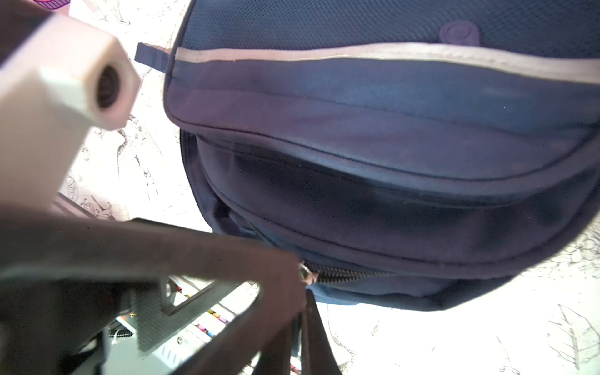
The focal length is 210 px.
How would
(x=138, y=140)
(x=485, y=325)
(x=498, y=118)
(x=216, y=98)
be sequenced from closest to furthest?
(x=498, y=118) → (x=216, y=98) → (x=485, y=325) → (x=138, y=140)

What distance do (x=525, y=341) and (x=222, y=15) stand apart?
0.347 m

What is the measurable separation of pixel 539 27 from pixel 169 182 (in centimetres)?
35.4

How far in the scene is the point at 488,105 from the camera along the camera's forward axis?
78 millimetres

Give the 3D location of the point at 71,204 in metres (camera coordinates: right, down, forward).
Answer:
(-0.401, 0.034, 0.377)

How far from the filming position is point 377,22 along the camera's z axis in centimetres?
9.4

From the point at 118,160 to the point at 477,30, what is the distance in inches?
16.97

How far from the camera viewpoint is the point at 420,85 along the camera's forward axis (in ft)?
0.270

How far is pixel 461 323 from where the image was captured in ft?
0.652

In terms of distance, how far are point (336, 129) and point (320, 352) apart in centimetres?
7.5

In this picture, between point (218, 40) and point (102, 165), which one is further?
point (102, 165)

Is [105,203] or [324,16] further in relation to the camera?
[105,203]

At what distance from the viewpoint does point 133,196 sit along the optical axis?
1.075ft

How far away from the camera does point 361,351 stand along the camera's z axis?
9.04 inches

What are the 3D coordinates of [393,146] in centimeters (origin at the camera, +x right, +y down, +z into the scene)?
(3.9, -1.4, 8.2)

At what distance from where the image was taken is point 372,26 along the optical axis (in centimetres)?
9.4

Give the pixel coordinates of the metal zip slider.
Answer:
(306,274)

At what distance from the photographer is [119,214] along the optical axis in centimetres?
34.1
